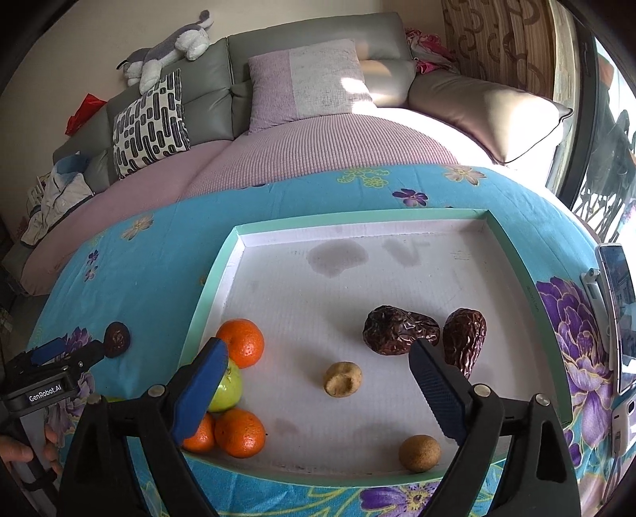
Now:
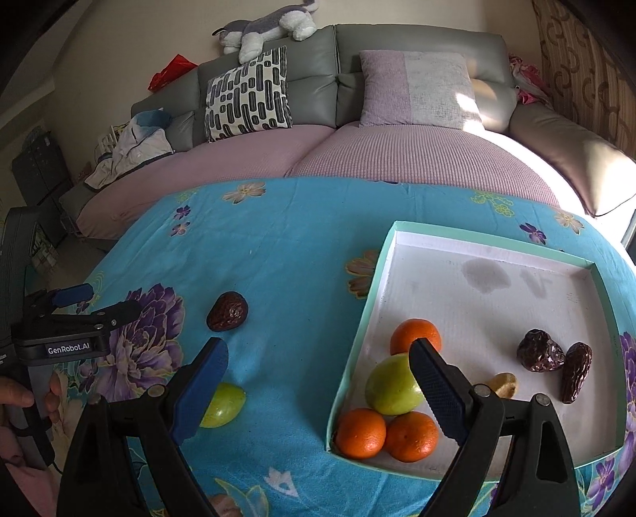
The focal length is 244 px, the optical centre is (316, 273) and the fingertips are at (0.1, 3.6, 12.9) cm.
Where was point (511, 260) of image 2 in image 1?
[371, 233]
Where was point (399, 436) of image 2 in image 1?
[219, 432]
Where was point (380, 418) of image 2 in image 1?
[208, 416]
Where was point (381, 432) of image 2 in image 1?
[208, 429]
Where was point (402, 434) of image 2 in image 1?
[220, 430]
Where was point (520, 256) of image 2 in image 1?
[382, 226]
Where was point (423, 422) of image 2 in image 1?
[236, 418]
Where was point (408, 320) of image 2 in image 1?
[225, 322]
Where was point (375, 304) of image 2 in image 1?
[211, 311]
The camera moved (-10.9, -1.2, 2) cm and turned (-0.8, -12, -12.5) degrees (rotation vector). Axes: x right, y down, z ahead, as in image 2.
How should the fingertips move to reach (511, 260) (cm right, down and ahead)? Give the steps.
Same point in image 1: (371, 233)
Lens distortion: too large to triangulate
Depth ≈ 21.7 cm
Right of the camera ≈ 22.7 cm
Down from the camera ≈ -1.5 cm
Offset = (right, down, depth) - fingertips = (22.7, -1.5, 21.7) - (0.1, 3.6, 12.9) = (22.6, -5.1, 8.8) cm
If I closed now, would that point be between the fingertips? no
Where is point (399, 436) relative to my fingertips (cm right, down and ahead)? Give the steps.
Same point in image 1: (219, 432)
Lens distortion: too large to triangulate
Depth ≈ 12.0 cm
Right of the camera ≈ 5.1 cm
Down from the camera ≈ 10.1 cm
Offset = (right, down, depth) - fingertips = (5.1, 10.1, 12.0) - (0.1, 3.6, 12.9) = (5.0, 6.5, -0.9) cm
If I closed now, would that point be between the fingertips? no
